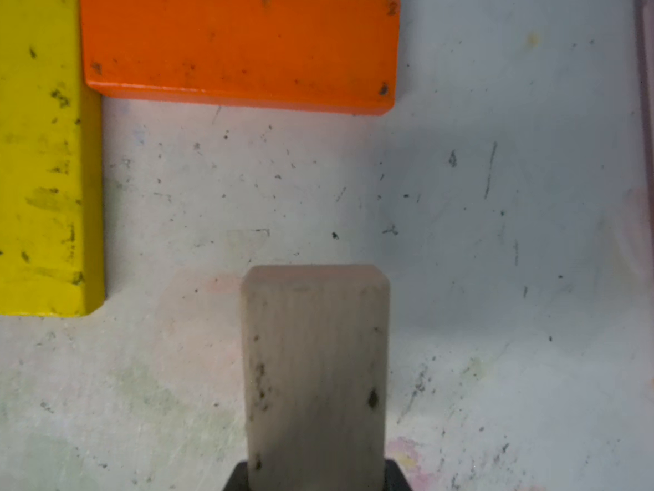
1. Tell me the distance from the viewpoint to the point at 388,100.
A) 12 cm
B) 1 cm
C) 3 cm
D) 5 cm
A
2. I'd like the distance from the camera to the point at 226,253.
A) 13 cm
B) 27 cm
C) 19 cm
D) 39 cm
A
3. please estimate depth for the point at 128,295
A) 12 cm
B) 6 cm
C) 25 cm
A
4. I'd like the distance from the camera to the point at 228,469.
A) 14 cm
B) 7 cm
A
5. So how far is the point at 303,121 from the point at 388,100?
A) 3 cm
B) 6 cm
A
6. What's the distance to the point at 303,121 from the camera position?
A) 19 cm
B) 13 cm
B
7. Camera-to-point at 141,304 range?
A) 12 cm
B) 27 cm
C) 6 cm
A
